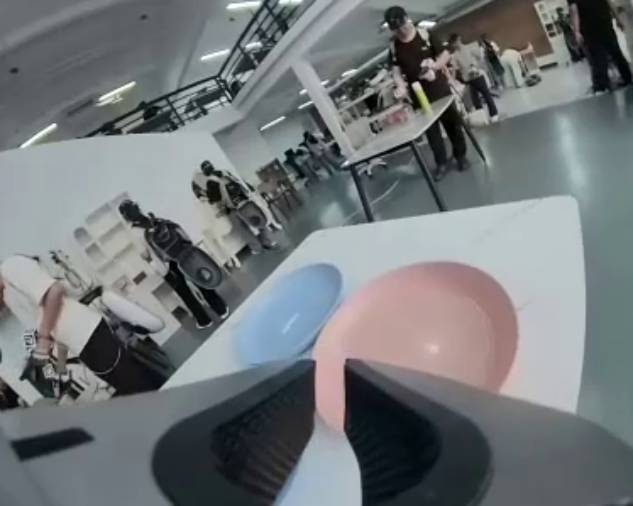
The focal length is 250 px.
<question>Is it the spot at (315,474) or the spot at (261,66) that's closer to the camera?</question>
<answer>The spot at (315,474) sits closer.</answer>
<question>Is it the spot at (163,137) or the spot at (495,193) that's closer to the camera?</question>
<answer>The spot at (495,193) sits closer.</answer>
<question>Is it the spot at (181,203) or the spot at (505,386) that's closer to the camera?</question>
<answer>The spot at (505,386) sits closer.</answer>
